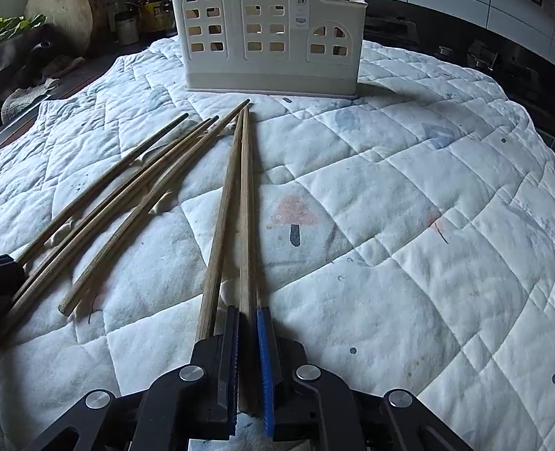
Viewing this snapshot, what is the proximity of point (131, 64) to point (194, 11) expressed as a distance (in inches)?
10.49

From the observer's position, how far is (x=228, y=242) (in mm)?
155

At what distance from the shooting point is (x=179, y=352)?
0.114 meters

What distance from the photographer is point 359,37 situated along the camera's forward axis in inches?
9.67

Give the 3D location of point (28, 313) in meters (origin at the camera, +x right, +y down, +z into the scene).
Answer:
(-0.136, 0.047, 0.118)

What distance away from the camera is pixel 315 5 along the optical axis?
0.727 feet

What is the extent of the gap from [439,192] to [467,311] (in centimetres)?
9.4

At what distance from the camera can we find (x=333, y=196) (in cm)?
18.3

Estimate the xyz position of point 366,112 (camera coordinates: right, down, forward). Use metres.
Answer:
(0.088, -0.110, 0.271)

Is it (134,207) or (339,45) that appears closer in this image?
(134,207)

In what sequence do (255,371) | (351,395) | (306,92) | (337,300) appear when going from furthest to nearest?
1. (306,92)
2. (337,300)
3. (255,371)
4. (351,395)

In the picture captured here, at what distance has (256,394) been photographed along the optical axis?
10.3 centimetres

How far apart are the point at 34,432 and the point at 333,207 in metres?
0.200

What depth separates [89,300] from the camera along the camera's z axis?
0.420ft

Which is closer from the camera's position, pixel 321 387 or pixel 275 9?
pixel 321 387

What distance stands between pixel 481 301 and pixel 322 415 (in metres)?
0.123

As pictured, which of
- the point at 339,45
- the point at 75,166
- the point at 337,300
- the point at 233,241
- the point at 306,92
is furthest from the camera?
the point at 306,92

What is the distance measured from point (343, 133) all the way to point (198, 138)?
118mm

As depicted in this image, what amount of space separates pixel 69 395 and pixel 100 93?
0.390 metres

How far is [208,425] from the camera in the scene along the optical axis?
0.061 meters

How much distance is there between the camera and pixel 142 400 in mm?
65

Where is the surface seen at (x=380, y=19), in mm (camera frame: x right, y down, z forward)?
(316, -596, 685)

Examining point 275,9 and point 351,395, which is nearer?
point 351,395
